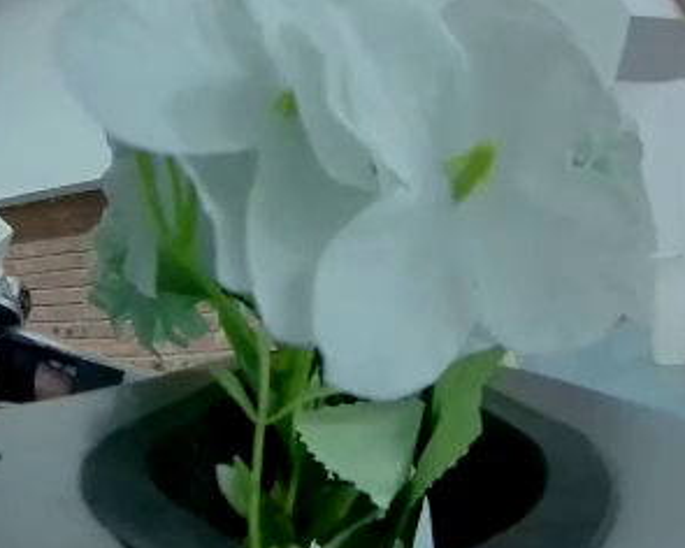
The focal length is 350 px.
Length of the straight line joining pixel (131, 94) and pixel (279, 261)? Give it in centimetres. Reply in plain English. Approximately 4.6 centimetres.
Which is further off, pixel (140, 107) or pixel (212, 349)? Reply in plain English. Pixel (212, 349) sits farther back.
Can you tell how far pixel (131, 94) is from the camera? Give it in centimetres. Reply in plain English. 5.8 centimetres or so.
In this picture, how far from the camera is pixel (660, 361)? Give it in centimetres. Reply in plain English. Close to 61.6 centimetres.
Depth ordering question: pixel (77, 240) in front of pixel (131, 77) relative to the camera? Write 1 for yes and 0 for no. 0
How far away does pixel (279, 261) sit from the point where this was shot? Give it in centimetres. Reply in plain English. It's about 6.7 centimetres away.
